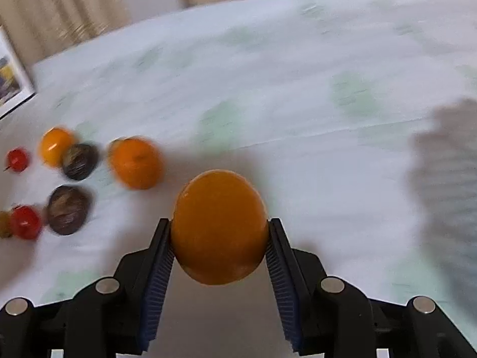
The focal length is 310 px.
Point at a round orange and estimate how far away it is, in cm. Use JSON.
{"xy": [219, 228], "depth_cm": 10.3}
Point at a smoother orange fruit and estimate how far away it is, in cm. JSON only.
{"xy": [57, 141], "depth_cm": 27.3}
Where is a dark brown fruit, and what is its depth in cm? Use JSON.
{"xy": [68, 207], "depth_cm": 21.2}
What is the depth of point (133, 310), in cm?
7.1
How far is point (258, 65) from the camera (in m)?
0.325
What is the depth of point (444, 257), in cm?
13.0
